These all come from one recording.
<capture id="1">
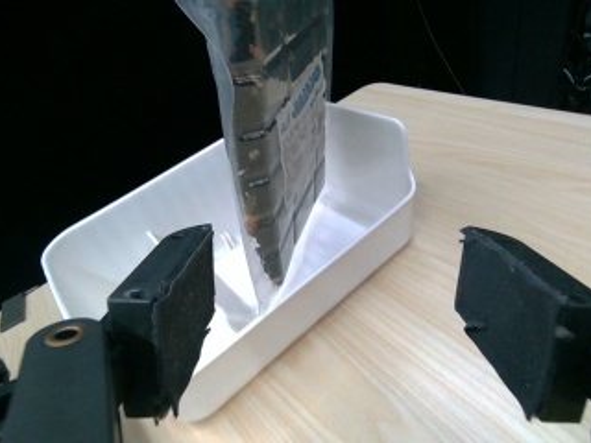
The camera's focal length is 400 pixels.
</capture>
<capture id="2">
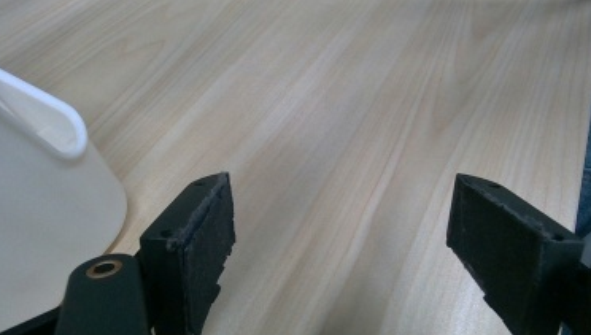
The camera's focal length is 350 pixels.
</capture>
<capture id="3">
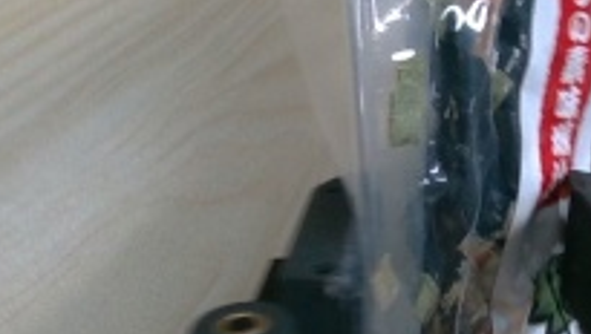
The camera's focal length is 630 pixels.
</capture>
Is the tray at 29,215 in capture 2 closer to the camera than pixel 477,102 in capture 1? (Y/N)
Y.
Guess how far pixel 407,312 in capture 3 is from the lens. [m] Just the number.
0.087
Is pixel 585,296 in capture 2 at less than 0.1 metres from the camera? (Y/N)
Y.
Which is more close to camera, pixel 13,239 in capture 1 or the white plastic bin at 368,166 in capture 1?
white plastic bin at 368,166 in capture 1
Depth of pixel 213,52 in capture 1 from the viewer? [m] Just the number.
0.157
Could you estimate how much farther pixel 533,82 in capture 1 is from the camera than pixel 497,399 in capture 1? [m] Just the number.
0.939
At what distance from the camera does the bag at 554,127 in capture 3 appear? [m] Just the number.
0.095
